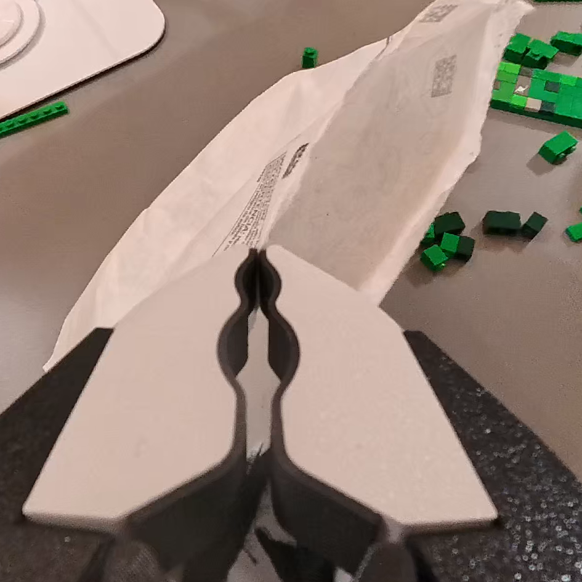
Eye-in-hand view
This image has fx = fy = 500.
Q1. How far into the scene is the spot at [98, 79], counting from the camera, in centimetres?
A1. Looks like 31.6 centimetres.

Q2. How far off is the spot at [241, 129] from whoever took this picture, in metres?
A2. It's roughly 0.245 metres from the lens.

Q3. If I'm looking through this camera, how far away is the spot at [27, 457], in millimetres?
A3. Its depth is about 69 millimetres.

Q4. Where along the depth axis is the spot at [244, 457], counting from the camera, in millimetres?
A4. It's roughly 76 millimetres from the lens.

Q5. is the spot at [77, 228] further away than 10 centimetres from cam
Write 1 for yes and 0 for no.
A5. 1

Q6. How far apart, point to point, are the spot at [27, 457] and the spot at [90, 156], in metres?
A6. Around 0.259 metres.

